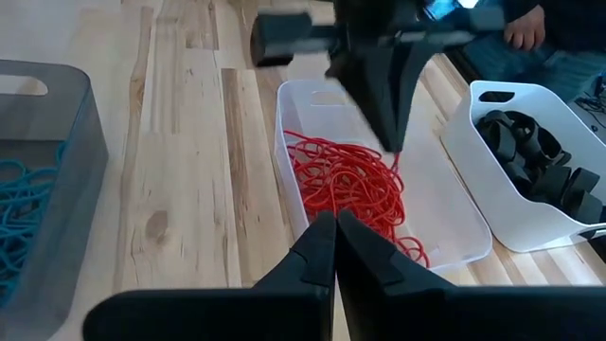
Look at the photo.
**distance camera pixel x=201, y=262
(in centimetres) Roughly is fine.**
25 centimetres.

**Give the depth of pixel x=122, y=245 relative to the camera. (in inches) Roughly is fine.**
10 inches.

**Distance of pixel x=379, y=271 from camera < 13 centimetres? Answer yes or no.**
Yes.

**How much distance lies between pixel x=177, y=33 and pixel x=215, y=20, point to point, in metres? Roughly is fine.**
0.07 metres.

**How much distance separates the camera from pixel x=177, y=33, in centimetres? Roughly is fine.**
42 centimetres.

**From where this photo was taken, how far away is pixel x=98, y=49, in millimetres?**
371 millimetres.

